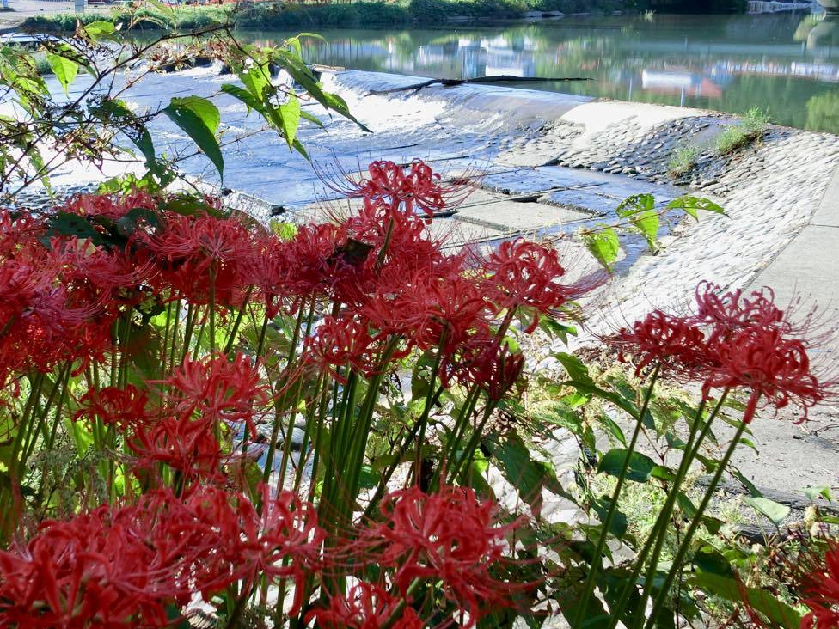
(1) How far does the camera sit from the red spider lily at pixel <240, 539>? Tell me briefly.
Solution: It's roughly 1.4m from the lens.
